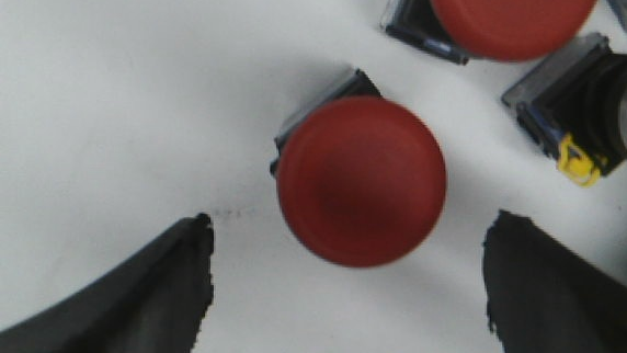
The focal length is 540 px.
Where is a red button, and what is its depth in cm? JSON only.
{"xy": [362, 169], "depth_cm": 11.9}
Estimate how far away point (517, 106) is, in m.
0.182
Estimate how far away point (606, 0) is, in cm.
19.6
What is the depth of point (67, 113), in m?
0.184
